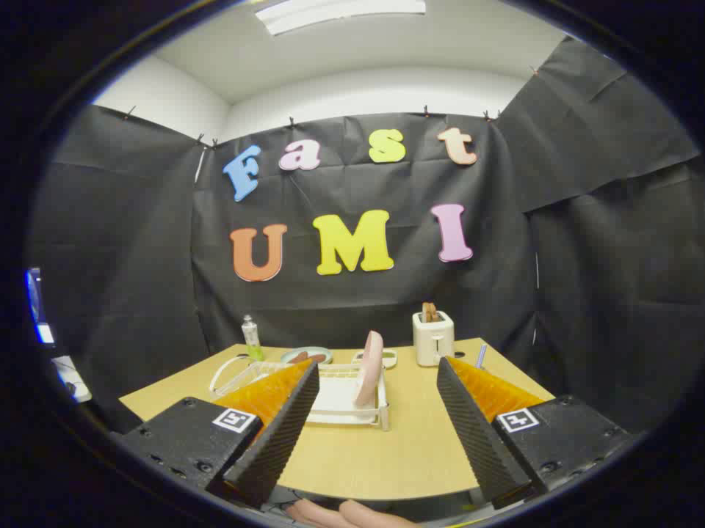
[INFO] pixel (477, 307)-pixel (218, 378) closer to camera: pixel (218, 378)
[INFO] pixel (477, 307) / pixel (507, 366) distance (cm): 50.4
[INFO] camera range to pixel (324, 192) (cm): 107.9
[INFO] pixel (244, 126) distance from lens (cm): 123.0
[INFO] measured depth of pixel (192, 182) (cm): 108.7
